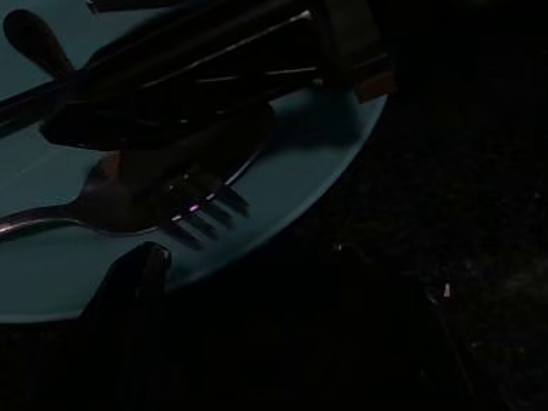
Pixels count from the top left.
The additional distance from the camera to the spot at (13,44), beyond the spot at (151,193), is 7 cm.
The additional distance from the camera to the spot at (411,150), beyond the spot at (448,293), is 3 cm.
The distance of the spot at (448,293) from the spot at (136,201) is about 9 cm.
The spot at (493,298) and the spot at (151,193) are 9 cm apart.
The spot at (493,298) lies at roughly 14 cm from the camera.
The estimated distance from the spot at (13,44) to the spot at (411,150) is 17 cm.
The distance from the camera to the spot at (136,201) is 16 cm.
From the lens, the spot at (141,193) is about 16 cm away.
